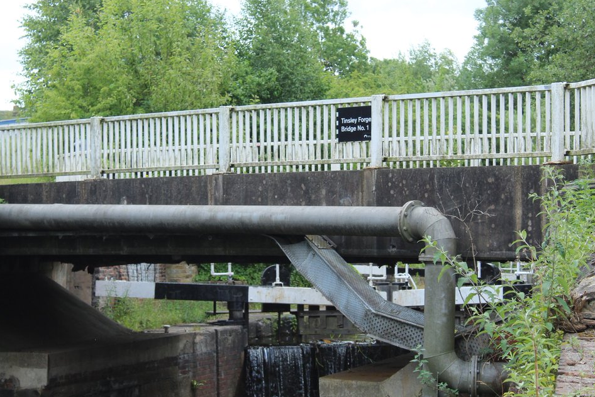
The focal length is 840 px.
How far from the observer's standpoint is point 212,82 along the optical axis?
23.8 meters

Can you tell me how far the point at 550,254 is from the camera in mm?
6127

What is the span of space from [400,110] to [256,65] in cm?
2346

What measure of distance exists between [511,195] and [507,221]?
30cm

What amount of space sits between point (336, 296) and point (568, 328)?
15.1 ft

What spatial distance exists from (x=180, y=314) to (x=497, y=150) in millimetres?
14438

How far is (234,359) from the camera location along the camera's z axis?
19.0m

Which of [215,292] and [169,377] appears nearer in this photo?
[169,377]

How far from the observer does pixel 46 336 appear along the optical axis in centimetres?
1461

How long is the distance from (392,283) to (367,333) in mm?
13016

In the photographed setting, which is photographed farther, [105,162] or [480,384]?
[105,162]

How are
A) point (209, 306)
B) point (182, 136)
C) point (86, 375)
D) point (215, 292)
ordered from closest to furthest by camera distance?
point (182, 136) → point (86, 375) → point (215, 292) → point (209, 306)

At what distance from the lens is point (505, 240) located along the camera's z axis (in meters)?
9.69

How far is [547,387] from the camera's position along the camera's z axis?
4.26 meters

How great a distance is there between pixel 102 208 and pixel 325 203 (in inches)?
113

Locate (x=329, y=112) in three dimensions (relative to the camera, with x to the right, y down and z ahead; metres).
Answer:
(0.42, -1.10, 10.85)

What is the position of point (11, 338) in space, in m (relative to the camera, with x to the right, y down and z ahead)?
(-4.76, 2.32, 14.00)

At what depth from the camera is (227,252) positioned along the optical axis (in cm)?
1122

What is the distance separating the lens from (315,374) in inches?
761

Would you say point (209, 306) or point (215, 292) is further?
point (209, 306)

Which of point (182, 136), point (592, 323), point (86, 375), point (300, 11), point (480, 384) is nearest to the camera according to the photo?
point (592, 323)

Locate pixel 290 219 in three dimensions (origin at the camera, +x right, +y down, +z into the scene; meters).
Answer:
(-0.08, 0.25, 9.77)

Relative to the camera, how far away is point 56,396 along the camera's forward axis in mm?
13418
